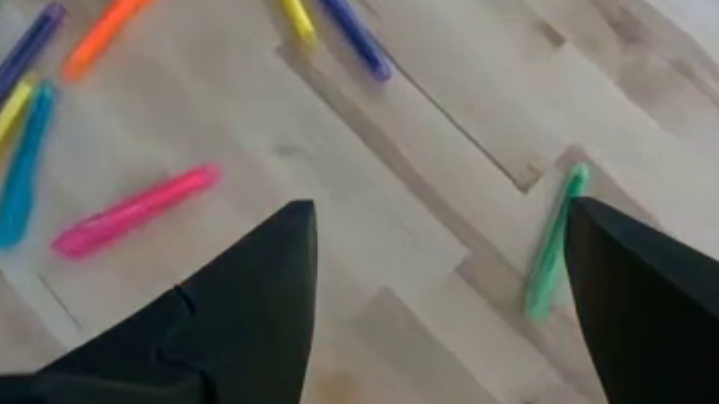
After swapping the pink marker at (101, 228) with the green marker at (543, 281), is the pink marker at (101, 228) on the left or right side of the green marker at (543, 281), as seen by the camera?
Right.
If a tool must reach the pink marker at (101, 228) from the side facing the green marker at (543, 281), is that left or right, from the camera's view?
Right.
